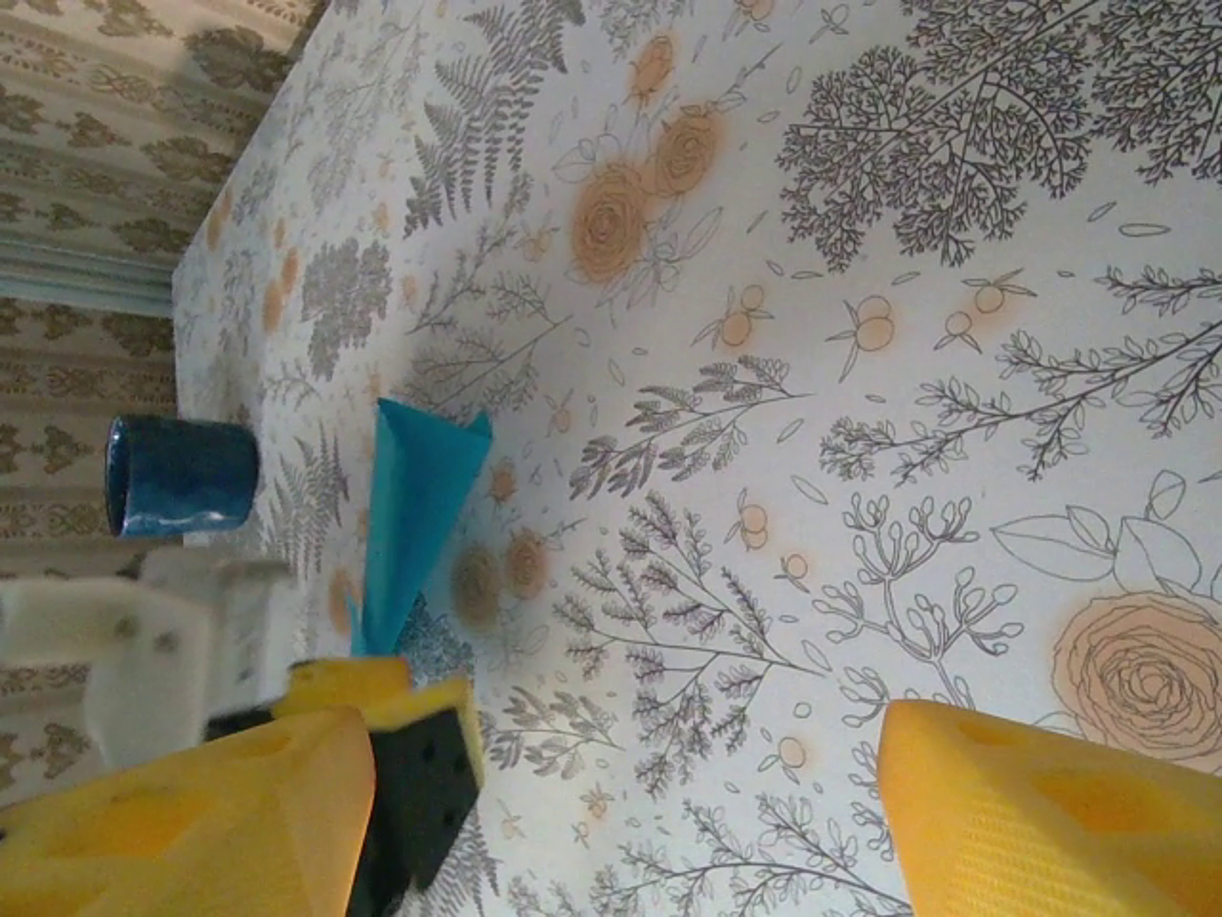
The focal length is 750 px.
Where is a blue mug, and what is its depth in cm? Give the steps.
Pixel: (180, 476)
Edge pixels: (105, 476), (256, 476)
Size in pixels = 256 - 105 = 151 px
Actual size ~ 10.9 cm
Distance from the camera = focal length * actual size / size in pixels = 750 * 10.9 / 151 = 54.1 cm
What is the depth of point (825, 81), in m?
0.21
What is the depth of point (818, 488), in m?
0.21
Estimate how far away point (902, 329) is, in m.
0.20
